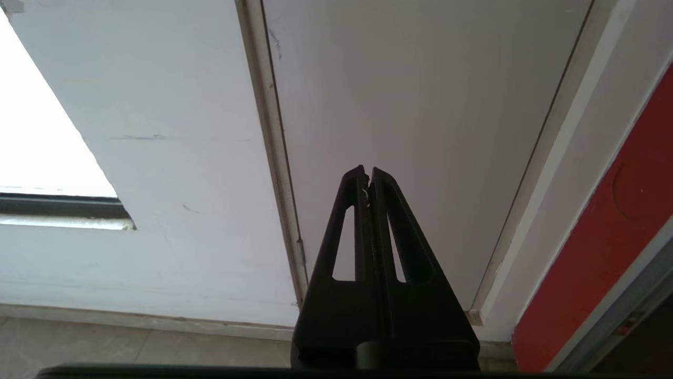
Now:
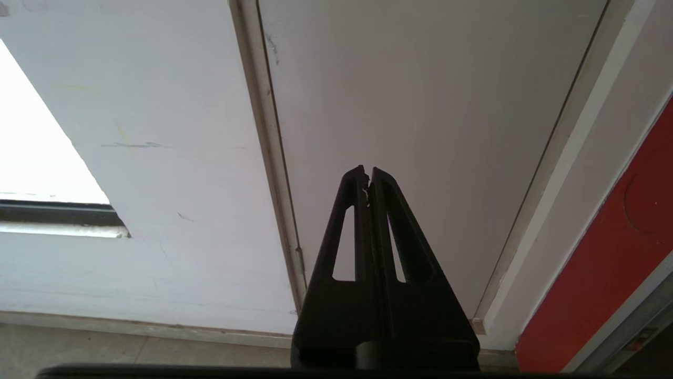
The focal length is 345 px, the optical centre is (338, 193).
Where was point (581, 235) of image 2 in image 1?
[573, 225]
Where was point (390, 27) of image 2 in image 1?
[388, 22]
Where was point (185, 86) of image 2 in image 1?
[191, 79]
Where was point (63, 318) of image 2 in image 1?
[68, 311]
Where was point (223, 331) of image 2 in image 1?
[225, 324]
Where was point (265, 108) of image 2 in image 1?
[268, 101]
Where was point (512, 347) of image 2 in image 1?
[508, 338]
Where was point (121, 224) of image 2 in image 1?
[127, 216]
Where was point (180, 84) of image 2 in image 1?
[187, 78]
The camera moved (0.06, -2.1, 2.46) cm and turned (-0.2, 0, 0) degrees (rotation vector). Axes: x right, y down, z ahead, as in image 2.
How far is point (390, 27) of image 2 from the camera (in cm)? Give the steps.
Same point in image 1: (388, 22)
Lens distortion: small
With the camera's turn undone = (388, 22) rotated by (0.2, 0, 0) degrees = (388, 20)
Parallax in y = 20 − 27 = -7 px, too small to triangulate
Depth by eye ≈ 52.1 cm
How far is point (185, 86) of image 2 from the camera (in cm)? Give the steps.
Same point in image 1: (191, 79)
Lens distortion: small
With the camera's turn undone = (191, 79) rotated by (0.2, 0, 0) degrees = (191, 78)
Parallax in y = 78 − 86 = -8 px, too small to triangulate
Depth by eye ≈ 58.9 cm
